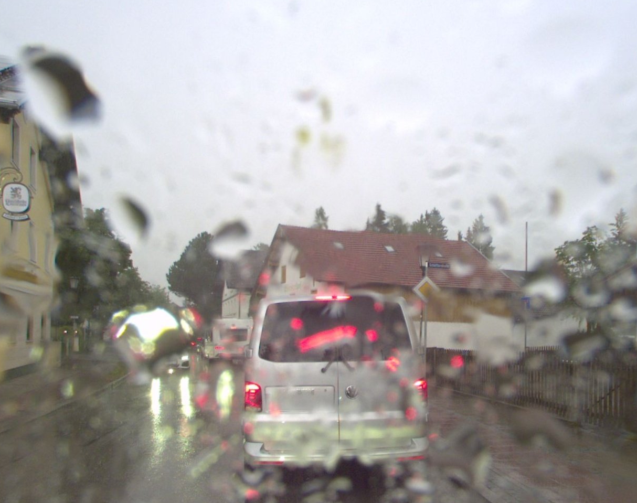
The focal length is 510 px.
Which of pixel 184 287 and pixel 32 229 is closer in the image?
pixel 32 229

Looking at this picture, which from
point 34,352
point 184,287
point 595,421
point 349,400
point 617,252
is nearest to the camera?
point 349,400

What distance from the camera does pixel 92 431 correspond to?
8205mm

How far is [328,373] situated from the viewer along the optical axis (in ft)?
15.4

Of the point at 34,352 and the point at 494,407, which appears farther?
the point at 34,352

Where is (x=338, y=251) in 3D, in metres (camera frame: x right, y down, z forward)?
(1.35, 0.13, 35.02)

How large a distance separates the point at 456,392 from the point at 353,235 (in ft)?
87.4

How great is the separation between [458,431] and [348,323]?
11.4 ft

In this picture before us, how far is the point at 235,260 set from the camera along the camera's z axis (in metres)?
61.0

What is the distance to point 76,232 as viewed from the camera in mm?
28263

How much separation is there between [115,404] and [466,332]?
1050 inches

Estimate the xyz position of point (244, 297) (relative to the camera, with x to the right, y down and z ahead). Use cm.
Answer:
(-819, 511, 5627)

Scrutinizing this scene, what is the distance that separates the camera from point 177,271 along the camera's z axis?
75.9 metres

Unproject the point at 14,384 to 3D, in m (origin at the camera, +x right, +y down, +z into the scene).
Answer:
(-9.01, 3.90, 14.56)

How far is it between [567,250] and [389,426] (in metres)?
24.7

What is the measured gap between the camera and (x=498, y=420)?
7.95 meters

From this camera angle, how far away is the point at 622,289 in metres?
20.1

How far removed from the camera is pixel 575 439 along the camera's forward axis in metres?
6.63

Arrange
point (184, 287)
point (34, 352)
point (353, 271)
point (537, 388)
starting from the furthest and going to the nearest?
point (184, 287)
point (353, 271)
point (34, 352)
point (537, 388)

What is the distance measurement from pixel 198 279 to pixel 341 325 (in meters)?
71.6

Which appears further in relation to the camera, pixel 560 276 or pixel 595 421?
pixel 560 276

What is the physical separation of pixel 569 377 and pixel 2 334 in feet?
49.8

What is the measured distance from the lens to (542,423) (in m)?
7.73
